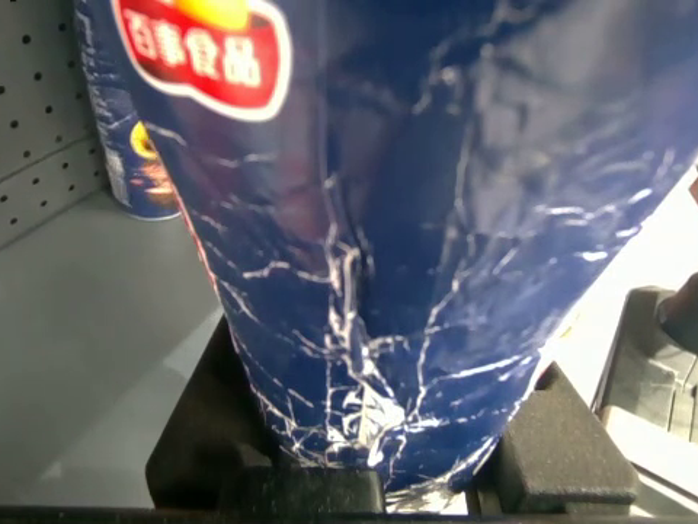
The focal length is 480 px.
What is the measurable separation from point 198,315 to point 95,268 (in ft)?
0.281

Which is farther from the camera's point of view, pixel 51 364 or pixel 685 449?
pixel 685 449

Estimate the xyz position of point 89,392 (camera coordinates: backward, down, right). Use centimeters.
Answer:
(-30.1, 8.3, -16.5)

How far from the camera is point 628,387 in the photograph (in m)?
0.478

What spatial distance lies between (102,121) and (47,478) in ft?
0.733

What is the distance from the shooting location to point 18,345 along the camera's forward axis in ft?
1.002

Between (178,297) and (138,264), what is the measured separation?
43mm

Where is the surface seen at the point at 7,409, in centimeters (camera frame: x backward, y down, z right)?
(-28.1, 8.9, -20.5)

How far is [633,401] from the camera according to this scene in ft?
1.534

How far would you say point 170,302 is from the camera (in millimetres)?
358

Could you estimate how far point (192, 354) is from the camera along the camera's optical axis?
0.337 m

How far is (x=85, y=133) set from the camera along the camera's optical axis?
357mm

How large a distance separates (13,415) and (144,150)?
0.188m

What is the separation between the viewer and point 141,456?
28.7 centimetres

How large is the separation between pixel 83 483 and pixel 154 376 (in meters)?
0.075

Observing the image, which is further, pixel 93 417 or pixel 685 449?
pixel 685 449

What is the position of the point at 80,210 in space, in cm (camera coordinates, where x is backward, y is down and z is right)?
(-38.5, -4.2, -21.8)

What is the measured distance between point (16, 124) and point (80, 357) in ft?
0.514

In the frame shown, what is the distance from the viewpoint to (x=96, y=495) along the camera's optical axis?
268mm

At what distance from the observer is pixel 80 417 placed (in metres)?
0.291
